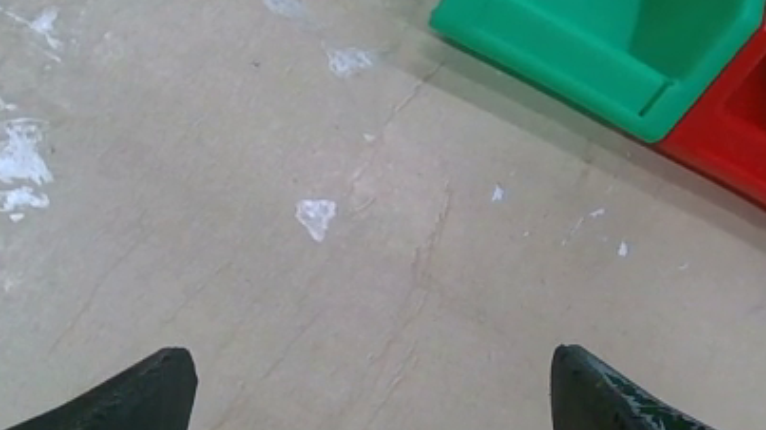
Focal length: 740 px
**Question:** Of the right or left border of the picture, which does the green plastic bin seen at (649, 29) sit away from?
**Answer:** left

**Question:** If the image is split into two equal columns numbered 0 and 1 from the right, which holds the green plastic bin seen at (649, 29), column 1 or column 0?
**Answer:** column 0

